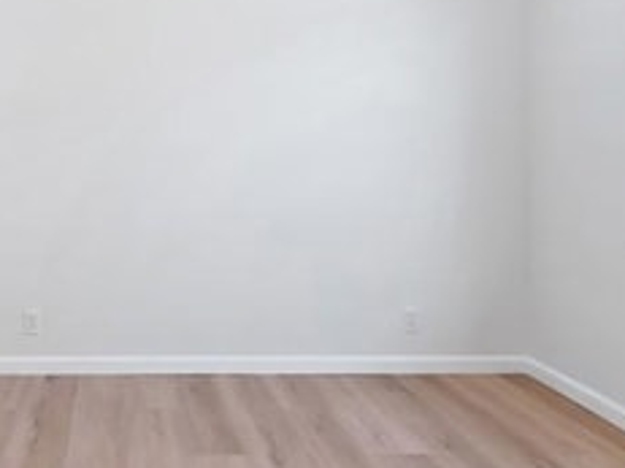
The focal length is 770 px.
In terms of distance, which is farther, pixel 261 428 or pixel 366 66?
pixel 366 66

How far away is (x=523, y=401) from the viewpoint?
398cm

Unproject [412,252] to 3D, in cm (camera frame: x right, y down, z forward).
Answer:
(48, 8, 429)

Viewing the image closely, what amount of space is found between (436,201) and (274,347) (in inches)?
45.1

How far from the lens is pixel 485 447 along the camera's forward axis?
11.0 ft

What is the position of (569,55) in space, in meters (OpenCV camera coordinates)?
(1.18, -0.87, 3.96)

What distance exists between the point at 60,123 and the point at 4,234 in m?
0.65

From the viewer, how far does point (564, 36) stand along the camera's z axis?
398 centimetres

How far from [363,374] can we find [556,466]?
1.21 m

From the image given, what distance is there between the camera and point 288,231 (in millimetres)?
4124

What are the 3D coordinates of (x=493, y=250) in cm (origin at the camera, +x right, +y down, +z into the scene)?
(90, 6, 440)

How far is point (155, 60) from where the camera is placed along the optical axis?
3862 millimetres

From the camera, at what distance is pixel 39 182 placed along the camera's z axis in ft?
12.5

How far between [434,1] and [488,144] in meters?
0.81

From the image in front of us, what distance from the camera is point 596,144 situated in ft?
12.5

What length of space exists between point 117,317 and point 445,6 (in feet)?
7.77

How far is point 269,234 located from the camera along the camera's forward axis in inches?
162

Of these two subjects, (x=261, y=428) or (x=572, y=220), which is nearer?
(x=261, y=428)

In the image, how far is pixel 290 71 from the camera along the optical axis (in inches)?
159

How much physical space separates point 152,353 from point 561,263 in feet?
6.77

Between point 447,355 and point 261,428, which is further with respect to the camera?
point 447,355
